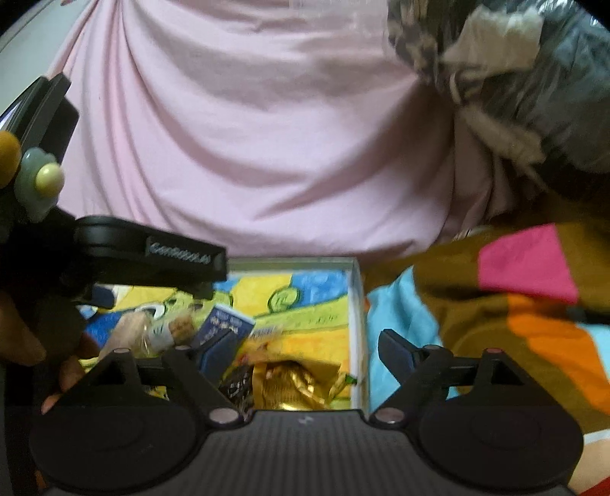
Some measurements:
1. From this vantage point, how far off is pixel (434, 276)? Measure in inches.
9 in.
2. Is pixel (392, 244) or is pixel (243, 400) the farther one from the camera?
Pixel (392, 244), I'd say.
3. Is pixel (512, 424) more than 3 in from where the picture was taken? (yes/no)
No.
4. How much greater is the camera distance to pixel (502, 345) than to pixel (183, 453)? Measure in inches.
Looks like 5 in.
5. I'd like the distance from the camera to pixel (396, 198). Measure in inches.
Estimated at 15 in.
